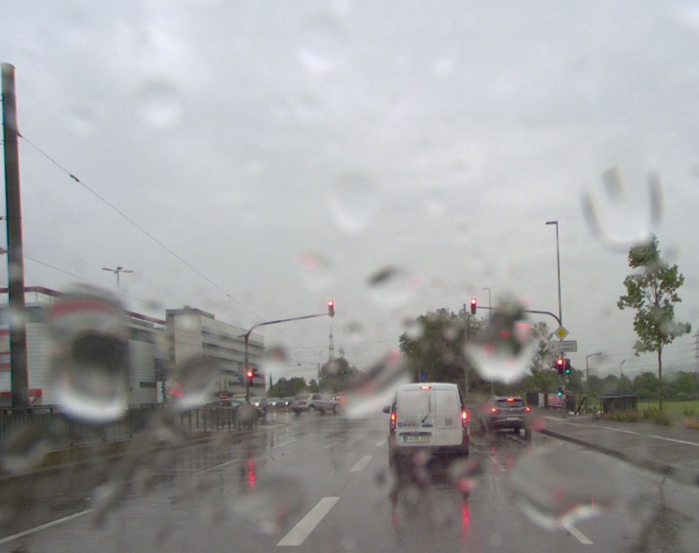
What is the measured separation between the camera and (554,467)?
96.7 feet

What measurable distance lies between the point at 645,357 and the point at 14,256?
89.6 ft

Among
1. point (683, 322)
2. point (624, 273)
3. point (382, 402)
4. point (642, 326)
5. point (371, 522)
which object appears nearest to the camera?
point (371, 522)

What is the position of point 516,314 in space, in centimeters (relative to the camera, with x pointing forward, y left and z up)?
(3150, -919, -205)

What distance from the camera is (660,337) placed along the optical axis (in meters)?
23.7

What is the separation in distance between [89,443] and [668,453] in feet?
46.1

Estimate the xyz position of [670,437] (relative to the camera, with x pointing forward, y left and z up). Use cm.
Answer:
(1463, -874, -426)

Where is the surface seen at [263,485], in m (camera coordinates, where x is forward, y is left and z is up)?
(9.74, 1.42, -3.48)

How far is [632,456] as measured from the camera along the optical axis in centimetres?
1201

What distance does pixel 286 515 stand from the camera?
7.33 meters

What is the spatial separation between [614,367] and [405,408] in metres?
21.7

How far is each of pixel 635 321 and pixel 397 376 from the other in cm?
1693

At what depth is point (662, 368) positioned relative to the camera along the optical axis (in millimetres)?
23559

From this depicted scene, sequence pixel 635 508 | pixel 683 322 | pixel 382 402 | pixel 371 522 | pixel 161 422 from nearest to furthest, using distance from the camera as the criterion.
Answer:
pixel 635 508 → pixel 371 522 → pixel 382 402 → pixel 161 422 → pixel 683 322

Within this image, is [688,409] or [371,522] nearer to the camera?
[371,522]

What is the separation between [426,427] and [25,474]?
7.83 metres

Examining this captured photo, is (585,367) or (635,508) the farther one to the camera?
(585,367)

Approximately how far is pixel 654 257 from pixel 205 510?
23.0 meters

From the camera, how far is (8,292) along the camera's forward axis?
14.0 m

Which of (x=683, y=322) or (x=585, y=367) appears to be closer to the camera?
(x=683, y=322)

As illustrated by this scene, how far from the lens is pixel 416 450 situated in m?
11.8

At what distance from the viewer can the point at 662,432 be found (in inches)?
643

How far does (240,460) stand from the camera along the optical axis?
14050mm
